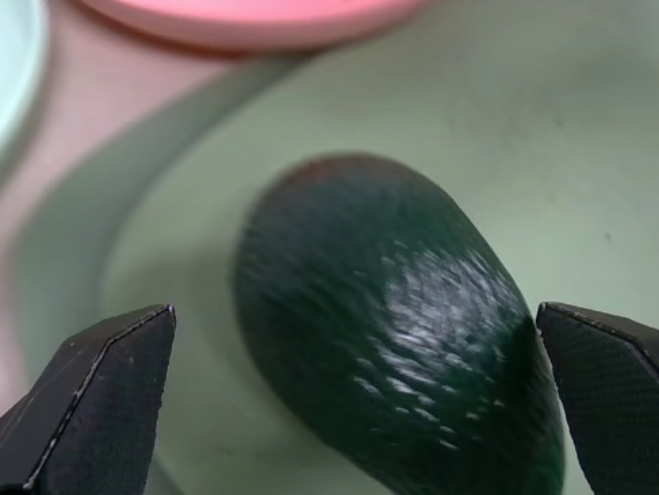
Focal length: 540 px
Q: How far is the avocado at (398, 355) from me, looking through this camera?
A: Around 3.6 in
